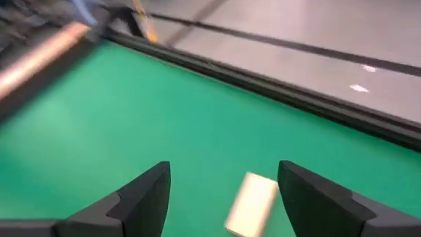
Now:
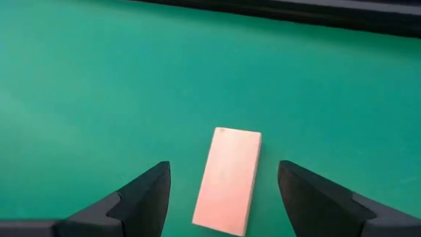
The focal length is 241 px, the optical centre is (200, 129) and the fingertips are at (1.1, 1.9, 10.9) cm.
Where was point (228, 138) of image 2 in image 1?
[253, 181]
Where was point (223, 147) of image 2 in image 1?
[249, 185]
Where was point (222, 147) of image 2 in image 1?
[249, 185]
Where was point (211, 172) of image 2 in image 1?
[239, 201]
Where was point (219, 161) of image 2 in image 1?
[245, 194]
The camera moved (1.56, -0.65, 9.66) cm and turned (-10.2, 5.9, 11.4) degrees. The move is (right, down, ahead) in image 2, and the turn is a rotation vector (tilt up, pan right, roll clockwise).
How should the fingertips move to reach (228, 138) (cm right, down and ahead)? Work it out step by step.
Match in image 1: (253, 181)
Lens distortion: small
Without the rotation = (253, 181) rotated by (10.2, -5.9, -11.4) degrees = (232, 128)
Shift in y = 128 - 138 = -10 px
Pixels from centre = 128 - 129 = -1 px
Depth = (focal length * move down - pixels from centre * move ahead) / shift = (241 * (-0.65) - (-1) * 9.66) / (-10) = (-156.65 - (-9.66)) / (-10) = -146.99 / (-10) = 14.7 cm
Right of the camera = (x - centre x) * depth / focal length = (228 - 200) * 14.7 / 241 = 1.7 cm
Down from the camera = (y - centre y) * depth / focal length = (138 - 129) * 14.7 / 241 = 0.5 cm
From the fingertips = (right, down, depth) - fingertips = (1.7, 0.5, 14.7) - (1.1, 1.9, 10.9) = (0.6, -1.4, 3.8) cm
Would closing now pinch that exact spot? no
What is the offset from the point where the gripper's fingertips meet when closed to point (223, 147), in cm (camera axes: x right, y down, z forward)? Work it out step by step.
Match in image 1: (249, 185)
Lens distortion: small
Without the rotation = (249, 185) rotated by (10.2, -5.9, -11.4) degrees = (228, 133)
Shift in y = 133 - 147 = -14 px
Pixels from centre = 133 - 129 = 4 px
Depth = (focal length * move down - pixels from centre * move ahead) / shift = (241 * (-0.65) - 4 * 9.66) / (-14) = (-156.65 - 38.64) / (-14) = -195.29 / (-14) = 13.9 cm
Right of the camera = (x - centre x) * depth / focal length = (223 - 200) * 13.9 / 241 = 1.3 cm
Down from the camera = (y - centre y) * depth / focal length = (147 - 129) * 13.9 / 241 = 1.0 cm
From the fingertips = (right, down, depth) - fingertips = (1.3, 1.0, 13.9) - (1.1, 1.9, 10.9) = (0.2, -0.9, 3.0) cm
Would closing now pinch that exact spot? no
